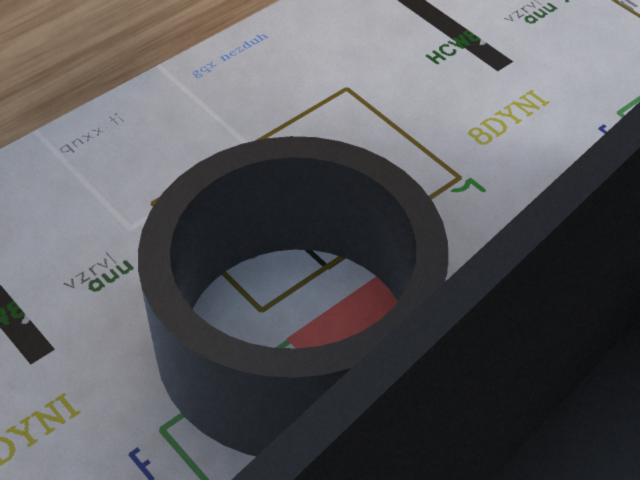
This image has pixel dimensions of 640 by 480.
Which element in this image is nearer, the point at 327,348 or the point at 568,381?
the point at 327,348

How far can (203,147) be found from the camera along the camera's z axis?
1.464 feet

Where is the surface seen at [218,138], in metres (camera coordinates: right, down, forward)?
(-0.040, -0.040, 0.449)

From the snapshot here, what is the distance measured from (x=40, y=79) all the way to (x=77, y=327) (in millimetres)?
106

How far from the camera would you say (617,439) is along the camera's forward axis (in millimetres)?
359

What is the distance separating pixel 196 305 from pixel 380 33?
160 mm

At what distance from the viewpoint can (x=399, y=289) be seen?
0.391m

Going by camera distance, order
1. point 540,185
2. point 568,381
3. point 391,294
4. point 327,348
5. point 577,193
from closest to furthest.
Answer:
point 577,193
point 327,348
point 568,381
point 391,294
point 540,185

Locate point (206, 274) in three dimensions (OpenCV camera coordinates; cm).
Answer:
(-3.9, 1.2, 39.7)

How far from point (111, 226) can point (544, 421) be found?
0.561ft

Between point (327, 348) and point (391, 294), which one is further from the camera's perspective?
point (391, 294)

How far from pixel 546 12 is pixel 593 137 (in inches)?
3.04

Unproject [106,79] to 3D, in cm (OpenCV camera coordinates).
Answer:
(-8.7, -6.5, 46.2)

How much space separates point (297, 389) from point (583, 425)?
0.323 feet

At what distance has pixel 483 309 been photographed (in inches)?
9.99

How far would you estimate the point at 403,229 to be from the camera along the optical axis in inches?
14.48

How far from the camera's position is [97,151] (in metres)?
0.445

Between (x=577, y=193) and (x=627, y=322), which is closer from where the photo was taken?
(x=577, y=193)

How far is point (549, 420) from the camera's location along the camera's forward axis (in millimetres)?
364

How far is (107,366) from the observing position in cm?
38.1

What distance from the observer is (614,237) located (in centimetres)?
30.6

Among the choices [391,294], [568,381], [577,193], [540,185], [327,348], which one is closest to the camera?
[577,193]

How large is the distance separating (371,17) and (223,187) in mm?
155
